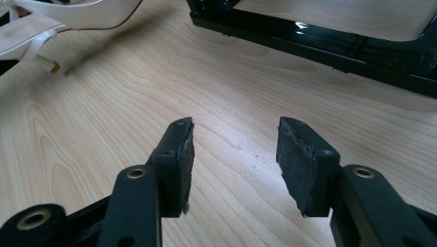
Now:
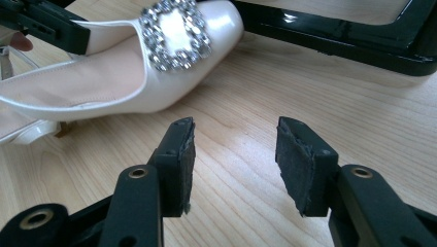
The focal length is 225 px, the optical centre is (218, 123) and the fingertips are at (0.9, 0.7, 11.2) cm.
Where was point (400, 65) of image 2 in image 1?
[423, 86]
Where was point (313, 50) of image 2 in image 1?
[328, 67]
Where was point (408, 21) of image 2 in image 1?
[433, 37]
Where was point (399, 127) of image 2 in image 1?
[422, 157]
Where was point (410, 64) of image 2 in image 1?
[434, 86]
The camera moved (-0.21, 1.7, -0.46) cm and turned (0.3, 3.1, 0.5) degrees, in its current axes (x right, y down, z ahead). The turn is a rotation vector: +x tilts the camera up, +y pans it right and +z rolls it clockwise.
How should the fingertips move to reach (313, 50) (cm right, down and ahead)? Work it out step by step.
Same point in image 1: (328, 67)
Lens distortion: small
Corrected for the turn = (328, 67) rotated by (-0.3, -3.1, -0.5) degrees = (313, 69)
Parallax in y = 69 - 50 = 19 px
Pixels from centre = 69 - 123 = -54 px
Depth = (focal length * move down - pixels from centre * move ahead) / parallax = (225 * 1.7 - (-54) * (-0.46)) / 19 = (382.5 - 24.84) / 19 = 357.66 / 19 = 18.8 cm
Right of the camera ~ 8.1 cm
Down from the camera ~ -6.1 cm
From the fingertips = (right, down, depth) - fingertips = (8.1, -6.1, 18.8) - (0.9, 0.7, 11.2) = (7.2, -6.8, 7.6) cm
Would the fingertips close on that exact spot? no
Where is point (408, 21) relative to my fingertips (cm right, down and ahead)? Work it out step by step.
Same point in image 1: (433, 37)
Lens distortion: small
Corrected for the turn = (433, 37) rotated by (-0.3, -3.1, -0.5) degrees = (410, 41)
Parallax in y = 41 - 21 = 20 px
Pixels from centre = 41 - 123 = -82 px
Depth = (focal length * move down - pixels from centre * move ahead) / parallax = (225 * 1.7 - (-82) * (-0.46)) / 20 = (382.5 - 37.72) / 20 = 344.78 / 20 = 17.2 cm
Right of the camera ~ 14.7 cm
Down from the camera ~ -7.9 cm
From the fingertips = (right, down, depth) - fingertips = (14.7, -7.9, 17.2) - (0.9, 0.7, 11.2) = (13.8, -8.6, 6.0) cm
Would the fingertips close on that exact spot? no
